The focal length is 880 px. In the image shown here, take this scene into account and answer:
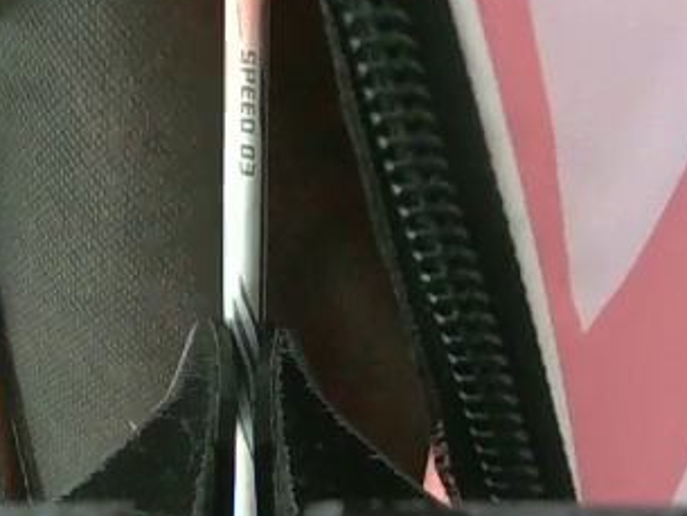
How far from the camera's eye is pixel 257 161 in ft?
0.433

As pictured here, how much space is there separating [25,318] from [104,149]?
42mm

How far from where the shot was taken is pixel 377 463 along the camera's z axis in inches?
3.55

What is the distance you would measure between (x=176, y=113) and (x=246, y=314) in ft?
0.110

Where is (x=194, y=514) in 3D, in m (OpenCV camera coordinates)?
(-0.013, 0.022, 0.075)

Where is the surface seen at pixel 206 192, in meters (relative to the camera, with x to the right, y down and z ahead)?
(-0.022, -0.011, 0.142)

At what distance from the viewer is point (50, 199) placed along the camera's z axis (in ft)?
0.491

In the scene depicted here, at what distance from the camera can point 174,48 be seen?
0.134 m

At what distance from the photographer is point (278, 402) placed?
0.353 ft

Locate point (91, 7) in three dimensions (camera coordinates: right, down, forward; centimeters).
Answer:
(-3.9, -3.9, 13.3)

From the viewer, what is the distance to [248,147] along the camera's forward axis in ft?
0.430

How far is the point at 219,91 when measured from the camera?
0.447ft

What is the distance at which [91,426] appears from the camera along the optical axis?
0.167 meters

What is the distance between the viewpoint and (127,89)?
137 mm
